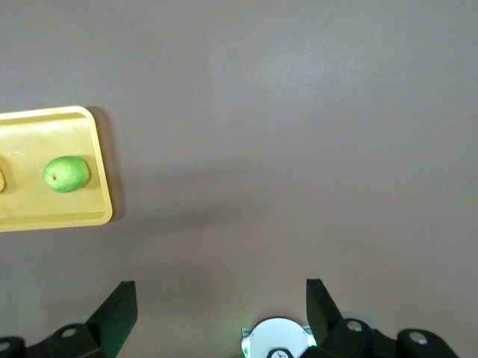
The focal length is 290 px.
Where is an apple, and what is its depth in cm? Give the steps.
Location: (67, 173)
Edge pixels: (60, 156), (71, 190)
Size in the image = √((71 - 60)² + (190 - 156)²) = 36 px
Actual size ≈ 7.4 cm
Distance from the camera = focal length × actual size / size in the image = 290 × 7.4 / 36 = 59.6 cm
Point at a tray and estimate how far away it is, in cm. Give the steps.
Location: (39, 136)
Edge pixels: (48, 109), (56, 227)
Size in the image = √((56 - 48)² + (227 - 109)²) = 118 px
Actual size ≈ 26.3 cm
Distance from the camera = focal length × actual size / size in the image = 290 × 26.3 / 118 = 64.6 cm
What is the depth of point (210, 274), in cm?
69.5
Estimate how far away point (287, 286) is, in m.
0.690
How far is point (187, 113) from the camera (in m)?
0.609
